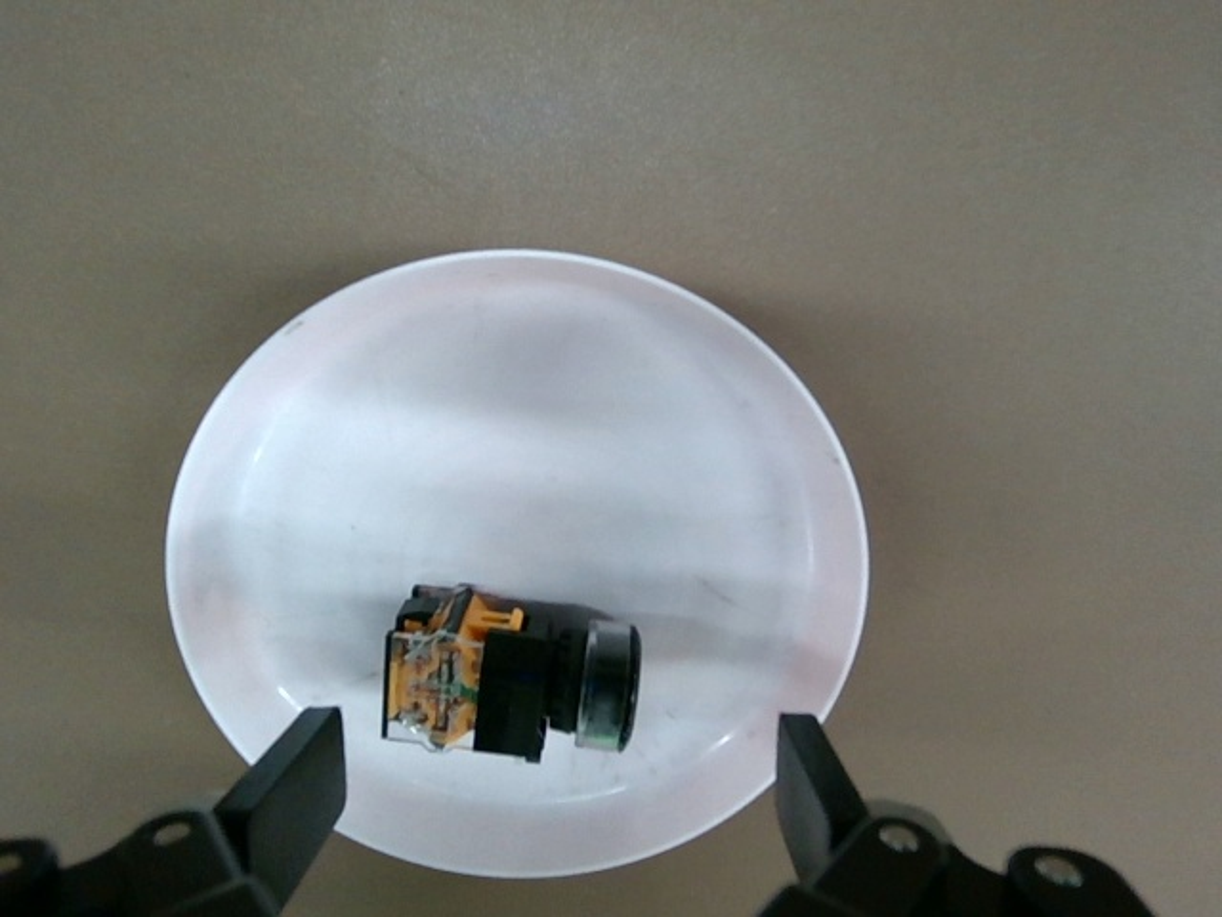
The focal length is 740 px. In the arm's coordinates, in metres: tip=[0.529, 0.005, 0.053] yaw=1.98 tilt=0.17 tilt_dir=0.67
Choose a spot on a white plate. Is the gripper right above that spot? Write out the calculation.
White plate: at (531, 425)
Going straight down, the gripper lands at: (568, 644)
Gap right in the image ≈ -0.009 m
Gap up in the image ≈ 0.057 m
Image right, in the arm's axes = (cos(yaw), sin(yaw)) = (cos(1.98), sin(1.98)) = (-0.398, 0.917)
Image up, in the arm's axes = (-sin(yaw), cos(yaw)) = (-0.917, -0.398)
Move = gap right × image right + gap up × image up = -0.009 × (-0.398, 0.917) + 0.057 × (-0.917, -0.398) = (-0.049, -0.031) m
Goal = tip + move = (0.529, 0.005) + (-0.049, -0.031) = (0.480, -0.026) m
Distance to move = √((-0.049)² + (-0.031)²) = 0.058 m
Lined up (within 0.02 m)? 0.058 ≥ 0.02, so no
